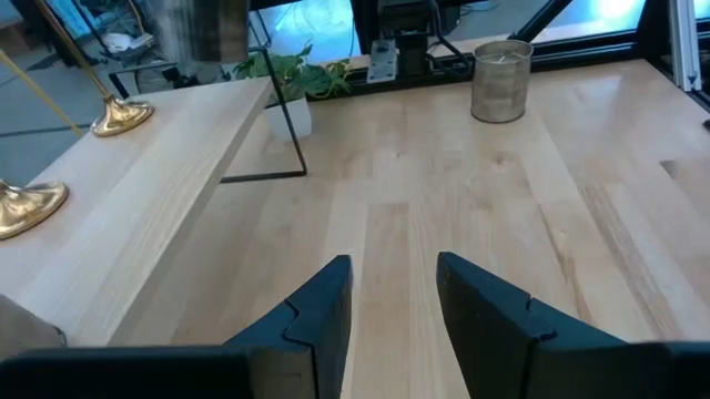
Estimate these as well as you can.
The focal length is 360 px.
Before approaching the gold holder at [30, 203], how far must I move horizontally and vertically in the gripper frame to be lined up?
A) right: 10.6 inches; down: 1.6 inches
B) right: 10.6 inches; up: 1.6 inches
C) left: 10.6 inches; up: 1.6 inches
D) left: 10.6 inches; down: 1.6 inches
D)
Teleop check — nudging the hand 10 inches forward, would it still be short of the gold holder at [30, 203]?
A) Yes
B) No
B)
